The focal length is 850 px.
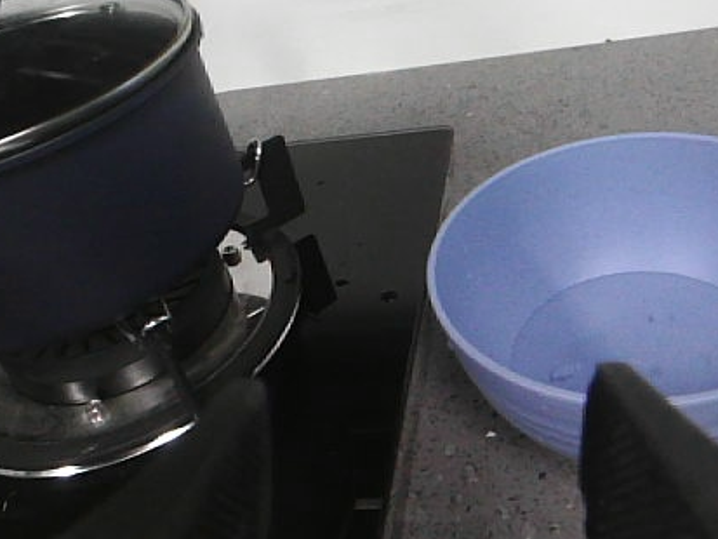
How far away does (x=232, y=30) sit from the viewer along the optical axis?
0.622 metres

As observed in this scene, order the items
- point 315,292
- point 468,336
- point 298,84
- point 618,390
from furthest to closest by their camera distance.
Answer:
point 298,84
point 315,292
point 468,336
point 618,390

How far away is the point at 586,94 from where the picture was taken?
52.6 centimetres

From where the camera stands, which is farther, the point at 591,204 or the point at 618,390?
the point at 591,204

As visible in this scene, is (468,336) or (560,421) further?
(468,336)

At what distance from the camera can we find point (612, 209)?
36.7cm

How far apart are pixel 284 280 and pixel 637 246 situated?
0.570 feet

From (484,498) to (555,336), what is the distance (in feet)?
0.245

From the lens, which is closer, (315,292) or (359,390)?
(359,390)

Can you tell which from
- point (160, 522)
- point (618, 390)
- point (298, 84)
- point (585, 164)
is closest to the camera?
point (160, 522)

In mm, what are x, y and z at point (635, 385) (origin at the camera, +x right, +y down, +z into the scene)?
(34, 14, 105)

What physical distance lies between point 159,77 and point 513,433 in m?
0.193

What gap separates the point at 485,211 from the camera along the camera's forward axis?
34.7cm

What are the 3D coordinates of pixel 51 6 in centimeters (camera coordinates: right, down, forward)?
(-14.0, -12.1, 39.7)

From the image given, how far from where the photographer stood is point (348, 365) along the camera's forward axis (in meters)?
0.386

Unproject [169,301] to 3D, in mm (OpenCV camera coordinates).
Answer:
(-82, 13, 381)

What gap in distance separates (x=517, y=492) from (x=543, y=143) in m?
0.243

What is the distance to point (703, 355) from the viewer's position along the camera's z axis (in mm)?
324

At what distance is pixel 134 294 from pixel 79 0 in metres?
0.149

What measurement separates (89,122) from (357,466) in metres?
0.162

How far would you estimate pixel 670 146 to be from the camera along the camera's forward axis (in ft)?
1.150

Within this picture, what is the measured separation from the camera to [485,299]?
1.150 ft

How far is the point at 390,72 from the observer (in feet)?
2.020
